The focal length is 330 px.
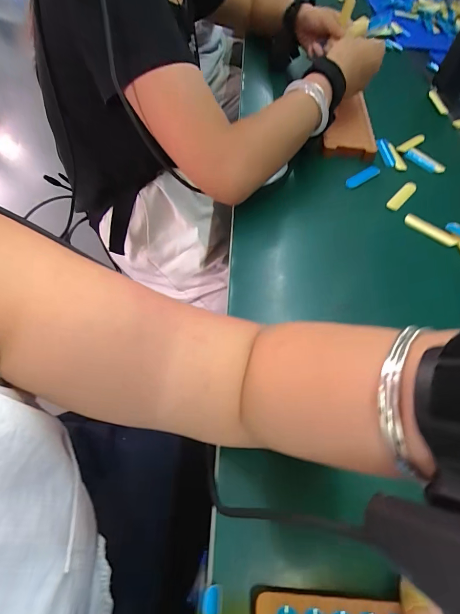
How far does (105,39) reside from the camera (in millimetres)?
345

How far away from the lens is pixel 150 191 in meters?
0.561

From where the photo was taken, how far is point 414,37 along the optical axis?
72.8 cm

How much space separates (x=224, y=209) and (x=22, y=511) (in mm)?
521

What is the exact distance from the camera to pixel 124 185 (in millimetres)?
557

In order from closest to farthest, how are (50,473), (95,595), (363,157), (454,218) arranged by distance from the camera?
(50,473)
(95,595)
(454,218)
(363,157)

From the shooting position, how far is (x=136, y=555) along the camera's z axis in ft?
1.123

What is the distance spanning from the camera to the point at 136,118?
378mm

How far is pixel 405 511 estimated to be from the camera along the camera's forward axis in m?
0.120

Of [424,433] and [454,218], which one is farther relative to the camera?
[454,218]

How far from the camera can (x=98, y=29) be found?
0.349 m

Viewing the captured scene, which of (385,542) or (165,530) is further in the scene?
(165,530)

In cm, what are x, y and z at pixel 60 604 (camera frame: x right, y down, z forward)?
(-9.1, 16.0, 18.0)

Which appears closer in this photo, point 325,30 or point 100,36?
point 100,36

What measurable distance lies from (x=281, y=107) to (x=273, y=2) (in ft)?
1.167

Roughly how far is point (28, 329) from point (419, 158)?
20.10 inches

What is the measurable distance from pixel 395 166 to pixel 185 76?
0.298 meters

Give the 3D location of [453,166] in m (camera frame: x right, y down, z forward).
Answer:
(0.308, -0.194, 0.461)

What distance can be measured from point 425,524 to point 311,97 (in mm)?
412

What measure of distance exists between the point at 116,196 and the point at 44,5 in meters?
0.248

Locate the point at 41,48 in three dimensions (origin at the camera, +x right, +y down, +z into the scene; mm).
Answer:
(-248, -339, 439)

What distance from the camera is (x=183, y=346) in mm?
193

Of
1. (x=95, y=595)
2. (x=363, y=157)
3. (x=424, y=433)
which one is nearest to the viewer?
(x=424, y=433)
